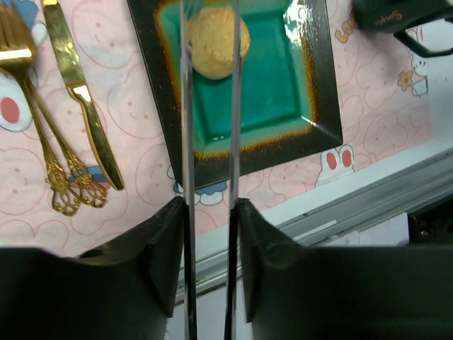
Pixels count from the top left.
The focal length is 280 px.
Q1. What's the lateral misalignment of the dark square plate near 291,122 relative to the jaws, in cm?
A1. 8.7cm right.

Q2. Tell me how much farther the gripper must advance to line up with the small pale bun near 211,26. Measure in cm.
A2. Approx. 17.6cm.

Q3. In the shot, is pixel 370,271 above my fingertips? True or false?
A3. False.

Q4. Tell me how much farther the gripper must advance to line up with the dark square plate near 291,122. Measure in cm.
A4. Approx. 17.0cm.

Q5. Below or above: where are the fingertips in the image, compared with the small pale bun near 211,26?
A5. Below.

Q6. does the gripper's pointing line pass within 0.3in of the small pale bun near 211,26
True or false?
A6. False.

